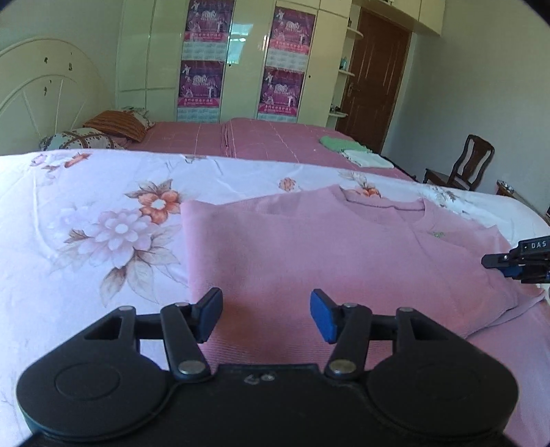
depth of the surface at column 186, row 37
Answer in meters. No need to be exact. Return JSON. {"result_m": 1.6}
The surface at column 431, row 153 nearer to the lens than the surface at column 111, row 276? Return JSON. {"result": false}
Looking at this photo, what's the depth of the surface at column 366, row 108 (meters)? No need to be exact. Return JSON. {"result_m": 2.8}
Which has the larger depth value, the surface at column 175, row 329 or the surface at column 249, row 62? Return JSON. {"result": "surface at column 249, row 62"}
